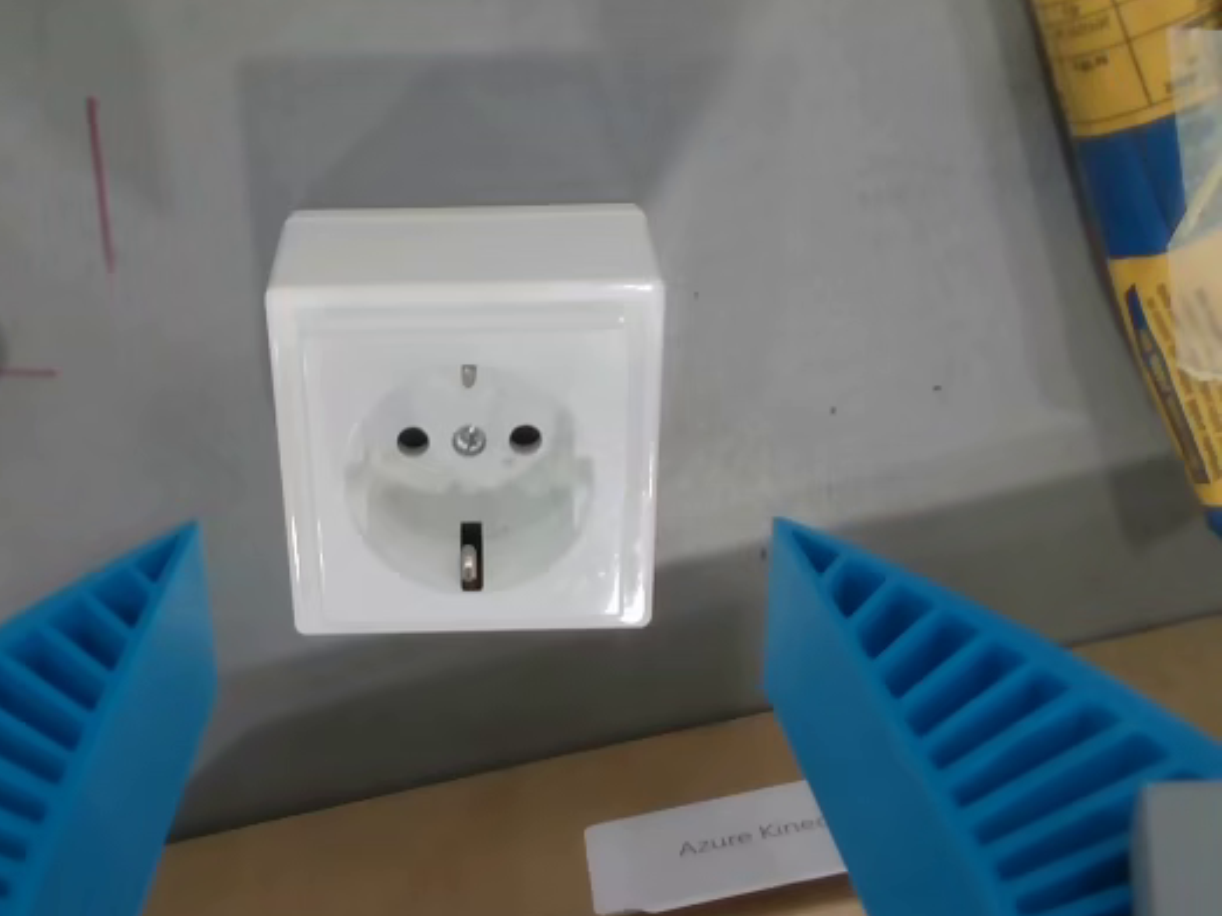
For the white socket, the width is 59 mm.
